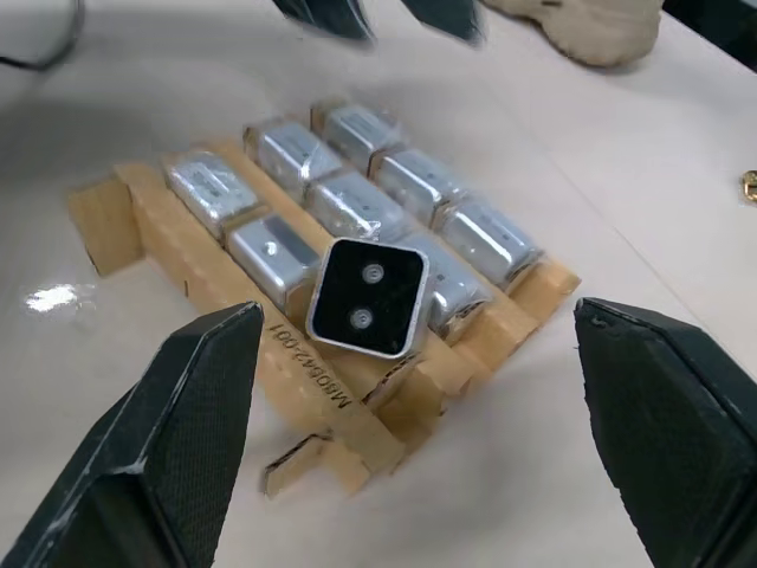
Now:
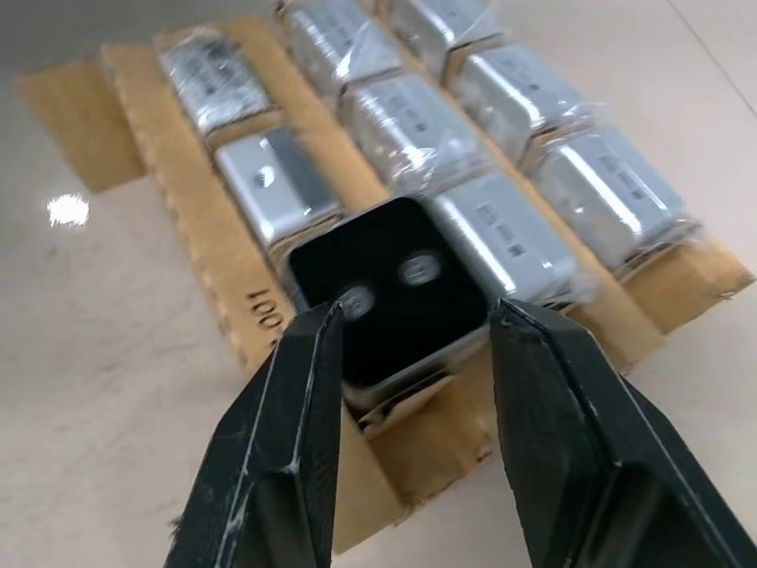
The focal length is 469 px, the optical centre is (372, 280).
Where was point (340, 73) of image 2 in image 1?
[304, 175]
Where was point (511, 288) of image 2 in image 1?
[442, 299]
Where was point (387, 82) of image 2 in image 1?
[337, 179]
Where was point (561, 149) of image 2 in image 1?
[455, 213]
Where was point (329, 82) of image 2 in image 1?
[294, 181]
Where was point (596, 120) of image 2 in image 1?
[473, 193]
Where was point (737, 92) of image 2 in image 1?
[555, 168]
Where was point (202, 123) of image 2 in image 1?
[214, 215]
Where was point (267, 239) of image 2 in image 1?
[281, 289]
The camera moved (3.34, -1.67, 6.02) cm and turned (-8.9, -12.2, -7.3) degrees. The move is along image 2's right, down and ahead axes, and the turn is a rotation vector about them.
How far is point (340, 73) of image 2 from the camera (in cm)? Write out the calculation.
Same point in image 1: (304, 175)
Lens distortion: small
With the camera's turn undone = (304, 175) rotated by (8.9, 12.2, 7.3) degrees = (423, 94)
Disparity in x = 423 - 340 = 83 px
Pixels from centre = 423 - 372 = 51 px
Depth = (focal length * move right - pixels from centre * move ahead) / disparity = (469 * 3.34 - 51 * 6.02) / 83 = (1566.46 - 307.02) / 83 = 1259.44 / 83 = 15.2 cm
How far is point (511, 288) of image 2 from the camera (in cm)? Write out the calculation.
Same point in image 1: (442, 299)
Lens distortion: small
With the camera's turn undone = (442, 299) rotated by (8.9, 12.2, 7.3) degrees = (551, 241)
Disparity in y = 241 - 288 = -47 px
Pixels from centre = 241 - 280 = -39 px
Depth = (focal length * move down - pixels from centre * move ahead) / disparity = (469 * (-1.67) - (-39) * 6.02) / (-47) = (-783.23 - (-234.78)) / (-47) = -548.45 / (-47) = 11.7 cm
